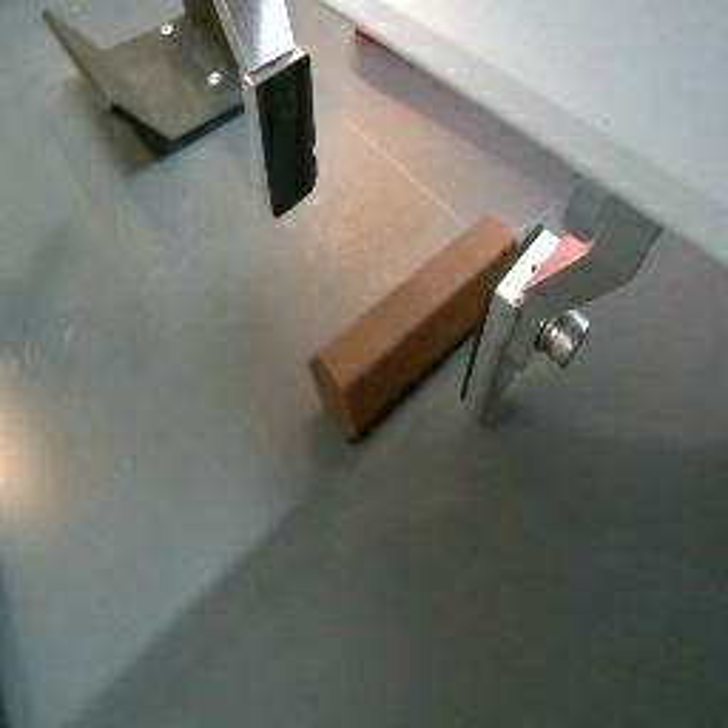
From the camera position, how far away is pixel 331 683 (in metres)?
0.147

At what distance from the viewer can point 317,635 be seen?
6.07 inches

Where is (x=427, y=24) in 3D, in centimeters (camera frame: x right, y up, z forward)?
(1.3, 4.5, 7.7)

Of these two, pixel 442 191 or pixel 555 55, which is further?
pixel 442 191

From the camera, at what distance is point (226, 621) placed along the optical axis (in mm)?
157

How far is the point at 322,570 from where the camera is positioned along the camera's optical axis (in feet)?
0.538

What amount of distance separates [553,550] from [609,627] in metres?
0.025

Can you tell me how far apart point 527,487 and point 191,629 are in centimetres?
13.3

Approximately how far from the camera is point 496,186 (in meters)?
0.263

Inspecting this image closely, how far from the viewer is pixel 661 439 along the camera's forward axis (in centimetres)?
18.5

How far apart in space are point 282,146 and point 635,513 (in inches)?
6.67

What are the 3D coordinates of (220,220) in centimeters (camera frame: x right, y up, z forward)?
(-7.8, 6.2, 25.4)

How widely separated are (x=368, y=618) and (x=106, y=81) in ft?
0.913

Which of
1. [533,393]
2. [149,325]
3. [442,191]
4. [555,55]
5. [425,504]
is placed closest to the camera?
[555,55]

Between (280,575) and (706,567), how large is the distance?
156 mm

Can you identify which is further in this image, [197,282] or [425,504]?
[197,282]

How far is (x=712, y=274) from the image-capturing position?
226mm

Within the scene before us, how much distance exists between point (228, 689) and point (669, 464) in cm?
18.1

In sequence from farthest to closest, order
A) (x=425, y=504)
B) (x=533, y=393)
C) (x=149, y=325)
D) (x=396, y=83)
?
(x=396, y=83)
(x=149, y=325)
(x=533, y=393)
(x=425, y=504)

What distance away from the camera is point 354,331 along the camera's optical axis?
0.178 m

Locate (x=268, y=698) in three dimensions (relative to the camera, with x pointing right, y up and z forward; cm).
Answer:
(-2.9, -8.3, 14.6)

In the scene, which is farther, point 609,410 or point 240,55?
point 609,410

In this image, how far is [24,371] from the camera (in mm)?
209
